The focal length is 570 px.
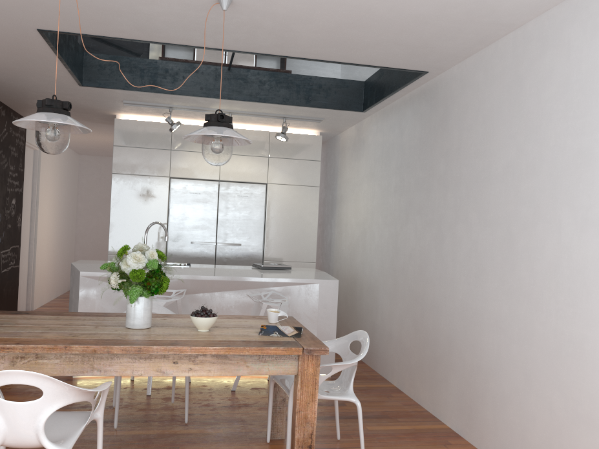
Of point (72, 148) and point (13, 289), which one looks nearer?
point (13, 289)

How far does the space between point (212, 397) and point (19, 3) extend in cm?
291

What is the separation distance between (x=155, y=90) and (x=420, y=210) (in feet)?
8.82

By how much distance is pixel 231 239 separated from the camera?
6.70 metres

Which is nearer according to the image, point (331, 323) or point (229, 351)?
point (229, 351)

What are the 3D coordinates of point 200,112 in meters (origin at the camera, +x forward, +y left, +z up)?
(5.99, 1.03, 1.17)

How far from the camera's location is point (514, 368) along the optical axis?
10.4ft

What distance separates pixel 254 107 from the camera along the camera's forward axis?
5.81 metres

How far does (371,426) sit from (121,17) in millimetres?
3036

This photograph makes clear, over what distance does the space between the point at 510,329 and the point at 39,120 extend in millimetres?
2702

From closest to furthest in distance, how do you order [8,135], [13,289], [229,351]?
[229,351] < [8,135] < [13,289]

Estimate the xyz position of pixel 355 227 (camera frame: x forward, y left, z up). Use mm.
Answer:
(6260, -607, -28)

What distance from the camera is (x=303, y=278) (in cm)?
492

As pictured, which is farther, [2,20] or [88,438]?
[2,20]

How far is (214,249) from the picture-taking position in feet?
21.9

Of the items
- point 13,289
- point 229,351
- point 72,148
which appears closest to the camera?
point 229,351

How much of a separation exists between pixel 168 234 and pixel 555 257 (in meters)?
4.62

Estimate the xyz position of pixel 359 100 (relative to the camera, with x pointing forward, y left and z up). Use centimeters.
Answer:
(572, -60, 124)

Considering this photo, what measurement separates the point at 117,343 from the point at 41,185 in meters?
6.26

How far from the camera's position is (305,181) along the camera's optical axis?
6867mm

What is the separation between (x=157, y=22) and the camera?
350 centimetres

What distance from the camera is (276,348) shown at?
2649 mm

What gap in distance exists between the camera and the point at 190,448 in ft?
10.8
